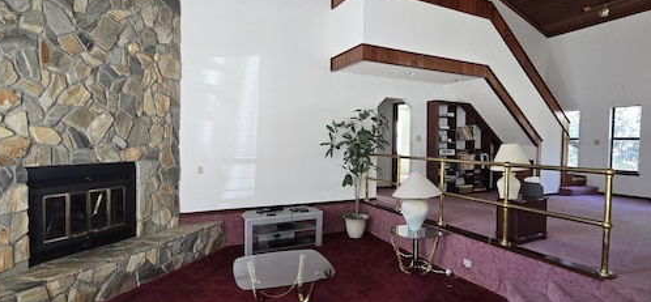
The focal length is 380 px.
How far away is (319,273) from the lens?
10.4ft

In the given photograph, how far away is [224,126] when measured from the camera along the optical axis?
5.23 metres

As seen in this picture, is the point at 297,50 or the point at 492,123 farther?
the point at 492,123

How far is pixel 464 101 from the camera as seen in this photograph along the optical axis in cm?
709

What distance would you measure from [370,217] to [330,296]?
2433 millimetres

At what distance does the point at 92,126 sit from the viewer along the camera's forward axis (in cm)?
389

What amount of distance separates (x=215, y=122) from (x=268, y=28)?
152 centimetres

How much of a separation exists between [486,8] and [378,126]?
2486 millimetres

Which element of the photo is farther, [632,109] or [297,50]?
[632,109]

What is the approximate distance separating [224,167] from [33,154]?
84.3 inches

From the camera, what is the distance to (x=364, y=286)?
369 centimetres

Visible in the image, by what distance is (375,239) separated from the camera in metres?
5.41

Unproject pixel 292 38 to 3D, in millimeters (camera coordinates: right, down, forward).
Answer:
(-461, -1621, 5634)

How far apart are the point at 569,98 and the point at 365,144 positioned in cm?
566

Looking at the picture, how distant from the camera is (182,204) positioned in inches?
199

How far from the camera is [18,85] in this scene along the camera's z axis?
3.32m

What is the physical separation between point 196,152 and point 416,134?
377cm

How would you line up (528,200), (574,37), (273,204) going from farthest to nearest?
(574,37), (273,204), (528,200)

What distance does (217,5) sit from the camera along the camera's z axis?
5.15 m

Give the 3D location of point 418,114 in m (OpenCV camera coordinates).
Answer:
(1.70, -0.66, 6.78)

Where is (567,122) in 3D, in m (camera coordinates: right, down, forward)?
(4.78, -0.57, 7.10)

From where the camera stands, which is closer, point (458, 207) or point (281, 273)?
point (281, 273)

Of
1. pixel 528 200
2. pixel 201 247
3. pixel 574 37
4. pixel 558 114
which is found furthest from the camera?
pixel 574 37
